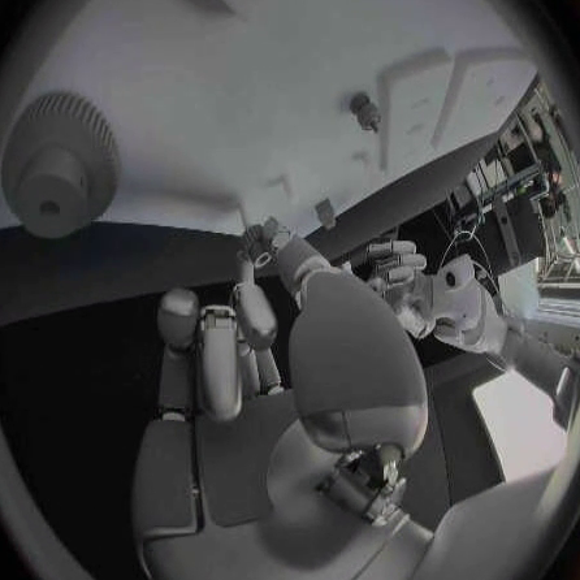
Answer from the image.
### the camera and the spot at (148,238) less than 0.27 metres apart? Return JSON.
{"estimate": true}

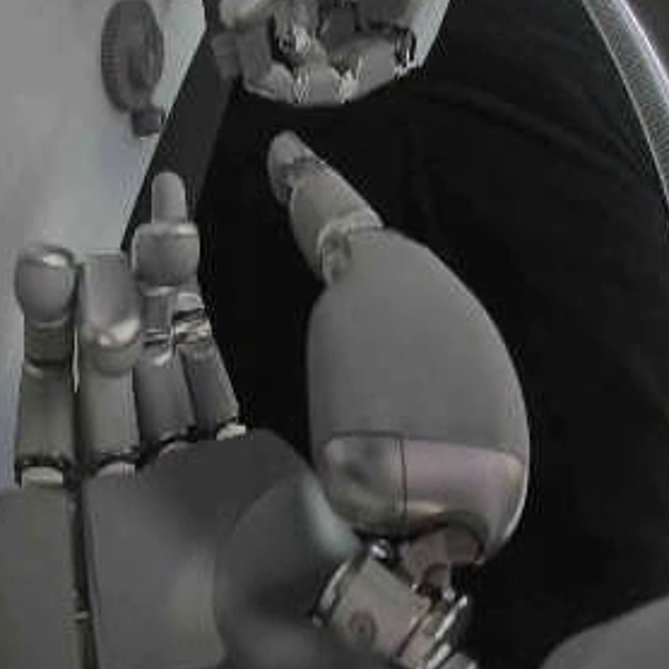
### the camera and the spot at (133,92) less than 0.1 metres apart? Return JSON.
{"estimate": false}

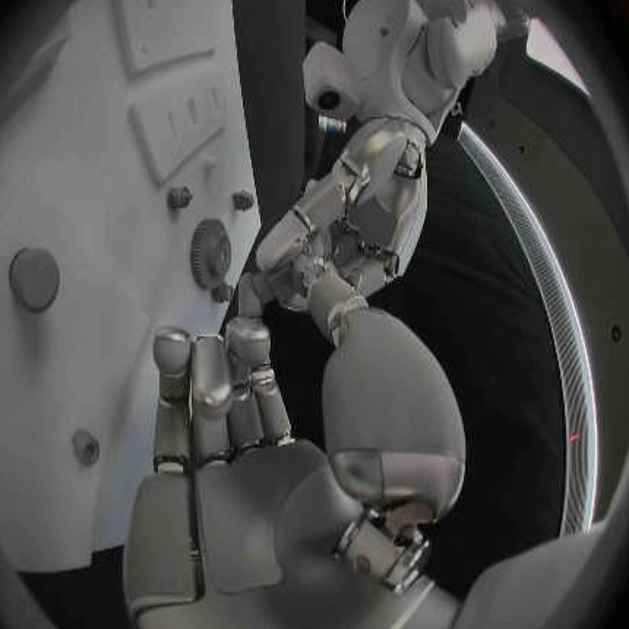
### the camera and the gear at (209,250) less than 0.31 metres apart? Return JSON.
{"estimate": true}

